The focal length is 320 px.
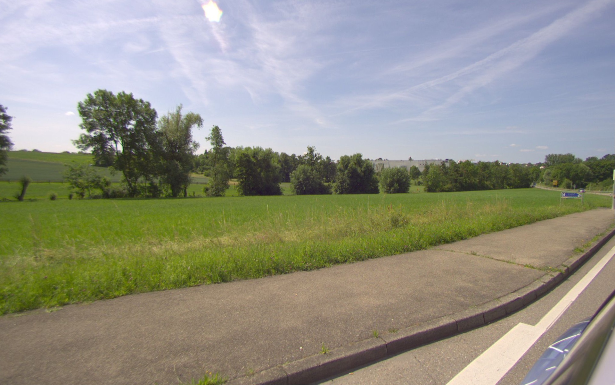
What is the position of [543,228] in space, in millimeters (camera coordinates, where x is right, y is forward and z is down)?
(8031, 10646, 1266)

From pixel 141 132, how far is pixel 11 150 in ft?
73.3

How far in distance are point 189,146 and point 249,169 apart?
1510 centimetres

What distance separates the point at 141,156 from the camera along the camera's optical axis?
5922cm

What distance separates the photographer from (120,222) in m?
15.5

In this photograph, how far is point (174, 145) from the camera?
66.1 meters

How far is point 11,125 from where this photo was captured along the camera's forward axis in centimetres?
5506

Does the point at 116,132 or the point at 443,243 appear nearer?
the point at 443,243

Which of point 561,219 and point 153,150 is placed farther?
point 153,150

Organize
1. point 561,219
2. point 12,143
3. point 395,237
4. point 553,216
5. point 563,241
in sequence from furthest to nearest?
point 12,143
point 553,216
point 561,219
point 563,241
point 395,237

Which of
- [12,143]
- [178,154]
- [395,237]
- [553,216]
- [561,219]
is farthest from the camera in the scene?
[178,154]

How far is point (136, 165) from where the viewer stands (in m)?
58.7

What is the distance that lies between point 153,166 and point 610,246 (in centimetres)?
6421

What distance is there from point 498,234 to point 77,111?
64931 mm

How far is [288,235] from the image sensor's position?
27.1 feet

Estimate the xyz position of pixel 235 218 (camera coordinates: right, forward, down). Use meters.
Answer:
(-3.72, 17.53, 1.55)

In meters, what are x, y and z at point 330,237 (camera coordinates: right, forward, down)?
(0.66, 7.65, 1.12)

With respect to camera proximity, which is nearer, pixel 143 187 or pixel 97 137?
pixel 97 137

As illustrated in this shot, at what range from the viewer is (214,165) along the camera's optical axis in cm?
7270

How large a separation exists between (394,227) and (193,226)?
944cm

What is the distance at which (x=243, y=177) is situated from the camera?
2911 inches

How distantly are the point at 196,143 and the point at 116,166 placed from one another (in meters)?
16.7

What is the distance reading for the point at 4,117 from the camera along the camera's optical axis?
53663 mm
